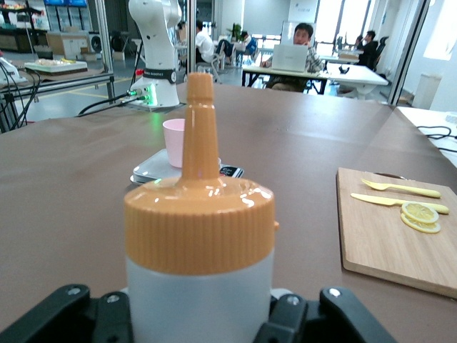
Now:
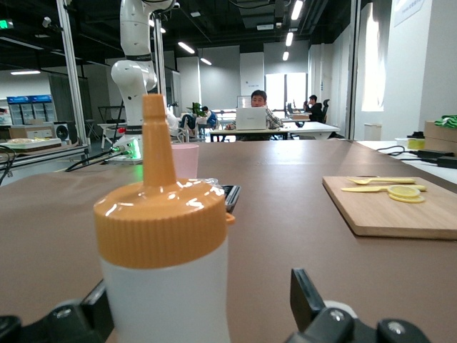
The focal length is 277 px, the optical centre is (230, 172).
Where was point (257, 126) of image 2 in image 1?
[295, 67]
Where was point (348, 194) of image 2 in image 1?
[355, 204]
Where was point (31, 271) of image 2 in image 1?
[13, 260]
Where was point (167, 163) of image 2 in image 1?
moved
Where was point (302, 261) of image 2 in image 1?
hidden
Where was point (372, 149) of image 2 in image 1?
[412, 125]
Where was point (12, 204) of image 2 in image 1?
[20, 156]
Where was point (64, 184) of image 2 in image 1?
[74, 133]
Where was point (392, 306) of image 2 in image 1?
out of view
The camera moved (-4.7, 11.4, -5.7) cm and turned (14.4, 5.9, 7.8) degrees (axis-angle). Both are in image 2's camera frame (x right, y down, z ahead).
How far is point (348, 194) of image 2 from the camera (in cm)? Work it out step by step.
Match in image 1: (355, 204)
Lens distortion: small
With the camera's turn undone = (355, 204) rotated by (-14.4, -5.9, -7.8) degrees = (336, 259)
Parallax in y = 259 - 194 = 65 px
Pixels from centre = 259 - 172 = 87 px
Depth = (focal length * move down - pixels from centre * move ahead) / parallax = (277 * 11.4 - 87 * (-5.7)) / 65 = (3157.8 - (-495.9)) / 65 = 3653.7 / 65 = 56.2 cm
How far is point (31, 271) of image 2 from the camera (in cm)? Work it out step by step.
Match in image 1: (13, 260)
Lens distortion: small
With the camera's turn undone = (13, 260) rotated by (-14.4, -5.9, -7.8) degrees = (-52, 400)
Parallax in y = 400 - 271 = 129 px
Pixels from centre = 400 - 172 = 228 px
Depth = (focal length * move down - pixels from centre * move ahead) / parallax = (277 * 11.4 - 228 * (-5.7)) / 129 = (3157.8 - (-1299.6)) / 129 = 4457.4 / 129 = 34.6 cm
